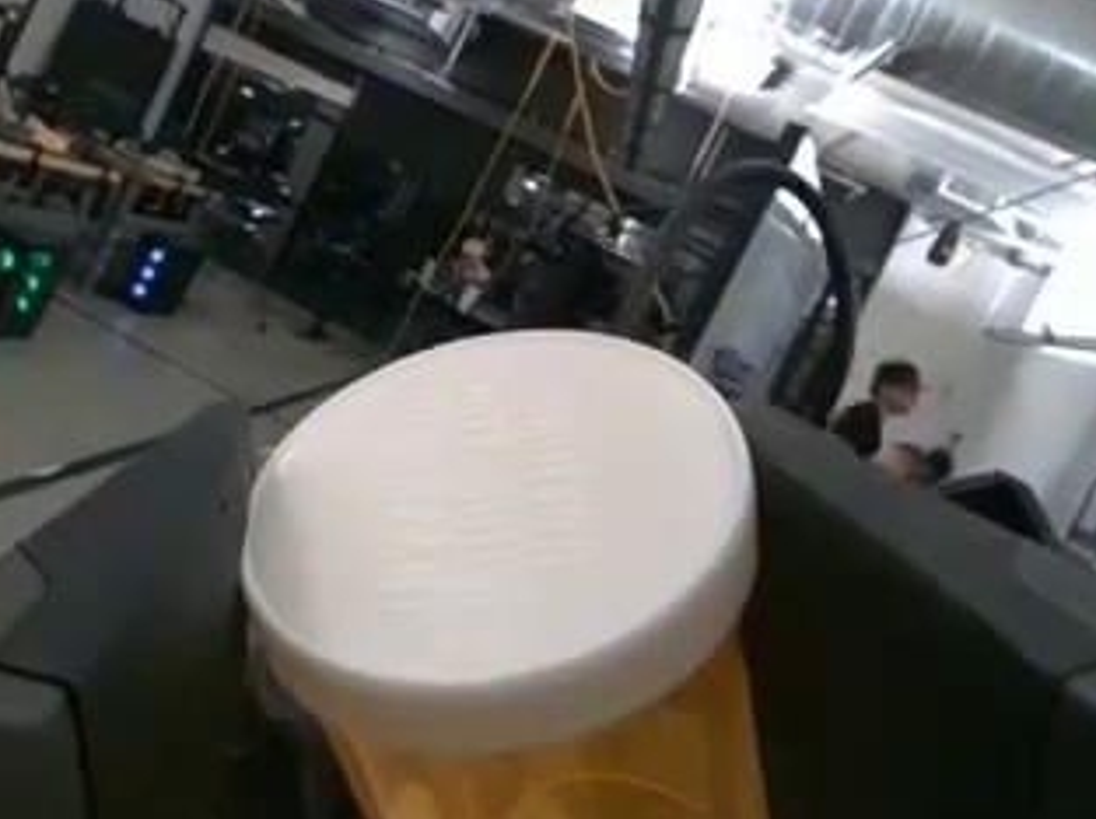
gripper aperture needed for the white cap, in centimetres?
4.0 cm.

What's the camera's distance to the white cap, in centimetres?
8.8 cm.

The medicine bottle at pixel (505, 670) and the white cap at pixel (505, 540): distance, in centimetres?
1.1 cm.

